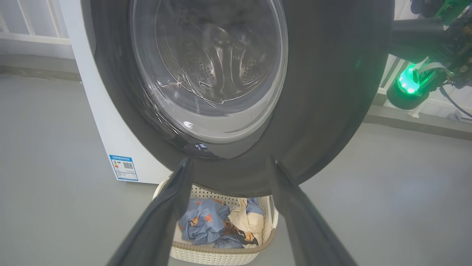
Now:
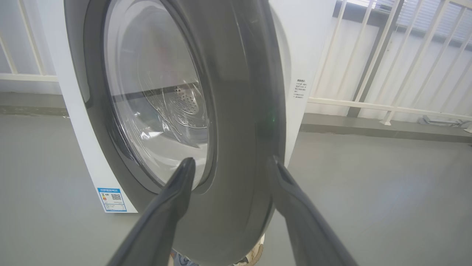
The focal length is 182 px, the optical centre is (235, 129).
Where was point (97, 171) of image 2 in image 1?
[109, 138]
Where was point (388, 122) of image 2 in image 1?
[417, 114]
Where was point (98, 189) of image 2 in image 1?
[110, 156]
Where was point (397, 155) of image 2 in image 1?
[421, 150]
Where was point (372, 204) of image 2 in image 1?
[391, 198]
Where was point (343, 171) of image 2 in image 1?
[362, 161]
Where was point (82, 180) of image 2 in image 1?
[96, 146]
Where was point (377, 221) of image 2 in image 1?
[393, 217]
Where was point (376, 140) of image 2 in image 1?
[400, 133]
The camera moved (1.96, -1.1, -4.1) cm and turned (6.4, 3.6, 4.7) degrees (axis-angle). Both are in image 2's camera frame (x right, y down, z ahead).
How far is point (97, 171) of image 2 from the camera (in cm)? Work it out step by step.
Match in image 1: (109, 138)
Lens distortion: small
With the camera's turn undone = (109, 138) rotated by (-6.4, -3.6, -4.7) degrees = (91, 171)
Disparity in x = 91 - 97 = -6 px, too small to triangulate
Depth by eye ~ 49.3 cm
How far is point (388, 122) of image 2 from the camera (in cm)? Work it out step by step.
Match in image 1: (417, 114)
Lens distortion: too large to triangulate
Depth by eye ~ 144.1 cm
